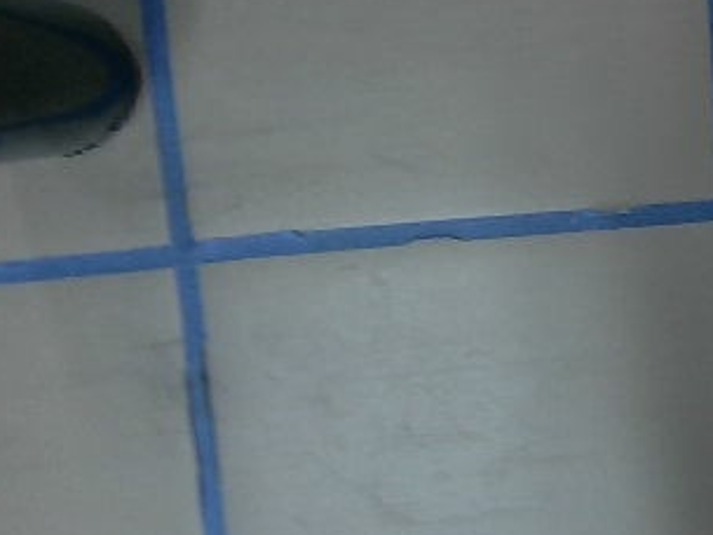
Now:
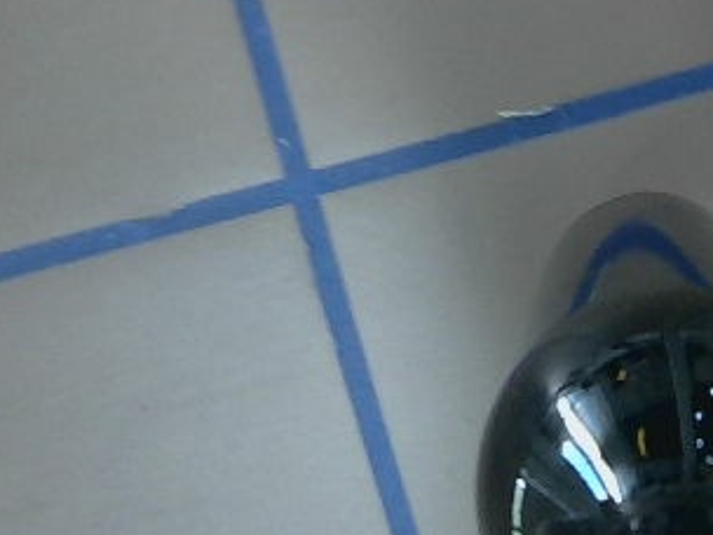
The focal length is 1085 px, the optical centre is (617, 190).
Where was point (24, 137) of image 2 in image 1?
[523, 128]
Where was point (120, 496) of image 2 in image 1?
[526, 437]
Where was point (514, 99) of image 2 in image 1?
out of view
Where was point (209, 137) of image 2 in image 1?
[668, 155]
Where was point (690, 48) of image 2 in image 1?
out of view
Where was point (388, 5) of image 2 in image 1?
out of view
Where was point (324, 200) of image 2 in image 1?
out of view
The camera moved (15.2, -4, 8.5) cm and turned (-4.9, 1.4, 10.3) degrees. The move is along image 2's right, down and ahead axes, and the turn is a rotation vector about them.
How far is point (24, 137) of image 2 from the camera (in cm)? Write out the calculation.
Same point in image 1: (523, 128)
Lens distortion: small
Corrected for the turn = (523, 128) rotated by (4.9, -1.4, -10.3) degrees = (477, 55)
Parallax in x = 477 - 24 = 453 px
Pixels from centre = 477 - 617 = -140 px
Depth = (focal length * move right - pixels from centre * move ahead) / parallax = (1085 * 15.2 - (-140) * 8.5) / 453 = (16492 - (-1190)) / 453 = 17682 / 453 = 39.0 cm
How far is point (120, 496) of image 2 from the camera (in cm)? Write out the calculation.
Same point in image 1: (526, 437)
Lens distortion: small
Corrected for the turn = (526, 437) rotated by (4.9, -1.4, -10.3) degrees = (538, 356)
Parallax in x = 538 - 120 = 418 px
Pixels from centre = 538 - 617 = -79 px
Depth = (focal length * move right - pixels from centre * move ahead) / parallax = (1085 * 15.2 - (-79) * 8.5) / 418 = (16492 - (-671.5)) / 418 = 17163.5 / 418 = 41.1 cm
